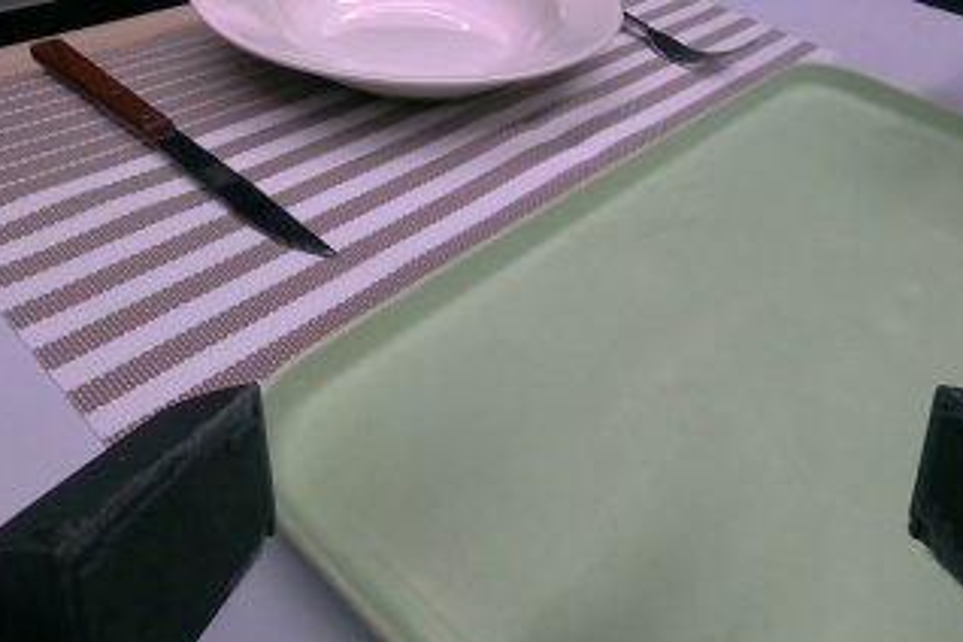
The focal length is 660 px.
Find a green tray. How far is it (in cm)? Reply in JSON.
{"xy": [737, 395], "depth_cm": 21.4}
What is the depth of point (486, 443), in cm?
19.3
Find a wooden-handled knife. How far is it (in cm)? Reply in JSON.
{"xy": [177, 143], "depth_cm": 27.4}
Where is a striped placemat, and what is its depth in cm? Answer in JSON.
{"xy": [86, 286], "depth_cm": 22.2}
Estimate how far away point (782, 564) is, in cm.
17.6
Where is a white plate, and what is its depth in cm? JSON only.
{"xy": [413, 37], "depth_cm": 35.5}
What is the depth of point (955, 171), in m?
0.324
